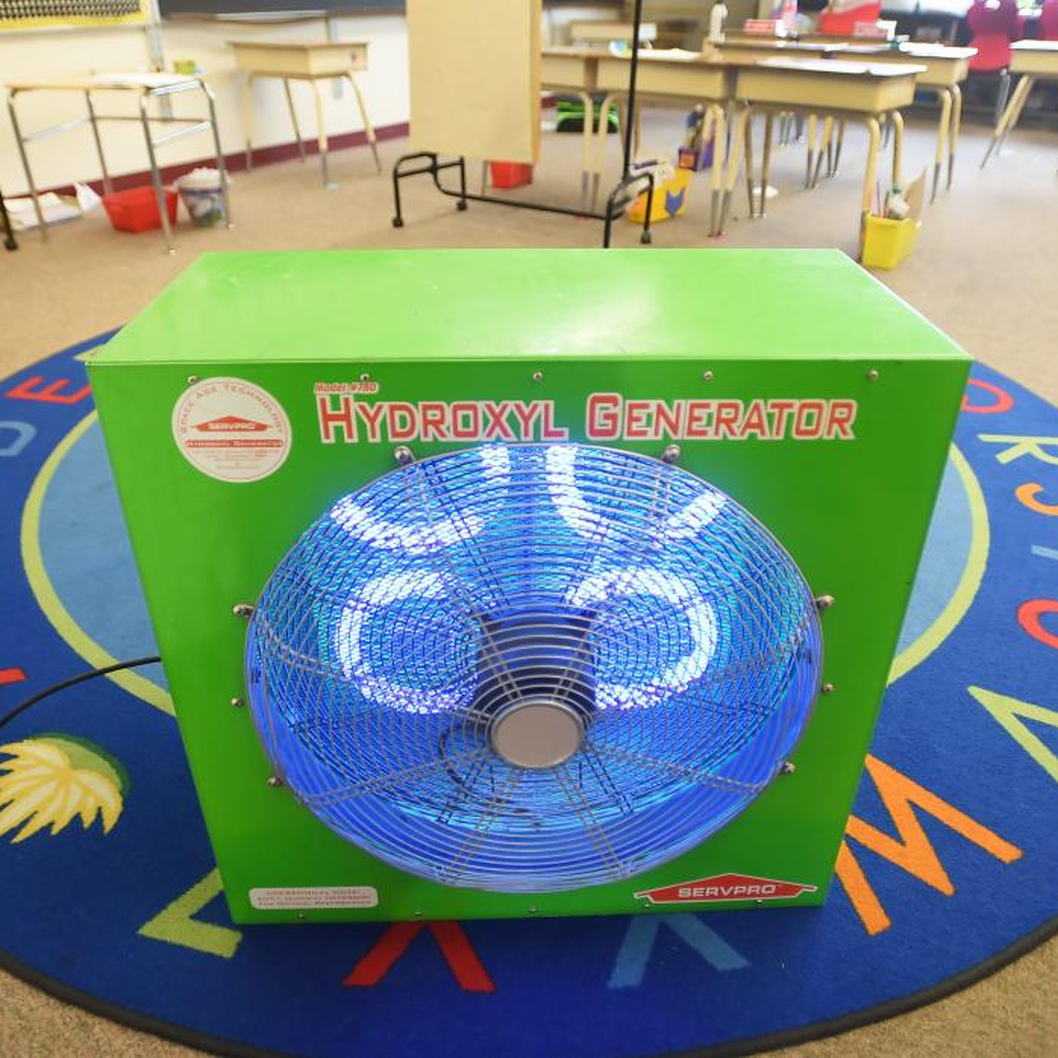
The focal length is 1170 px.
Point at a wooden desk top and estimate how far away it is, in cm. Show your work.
Location: (106, 82)
Edges: (6, 85), (200, 81)
Span in pixels = √((200 − 6)² + (85 − 81)²) = 194 px
Actual span ≈ 51.0 cm
Depth = focal length × actual span / span in pixels = 1170 × 51.0 / 194 = 307.6 cm
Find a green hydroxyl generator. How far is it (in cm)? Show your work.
Location: (526, 566)
Edges: (144, 584), (920, 547)
Span in pixels = √((920 − 144)² + (584 − 547)²) = 777 px
Actual span ≈ 70.1 cm
Depth = focal length × actual span / span in pixels = 1170 × 70.1 / 777 = 105.6 cm
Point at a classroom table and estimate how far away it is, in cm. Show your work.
Location: (143, 115)
Edges: (6, 109), (215, 134)
Span in pixels = √((215 − 6)² + (134 − 109)²) = 210 px
Actual span ≈ 55.5 cm
Depth = focal length × actual span / span in pixels = 1170 × 55.5 / 210 = 309.2 cm
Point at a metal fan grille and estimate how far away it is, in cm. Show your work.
Location: (534, 663)
Edges: (252, 681), (820, 649)
Span in pixels = √((820 − 252)² + (681 − 649)²) = 569 px
Actual span ≈ 52.0 cm
Depth = focal length × actual span / span in pixels = 1170 × 52.0 / 569 = 106.9 cm
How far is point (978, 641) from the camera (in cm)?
166.7
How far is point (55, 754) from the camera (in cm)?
148.1
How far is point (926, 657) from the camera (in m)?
1.643
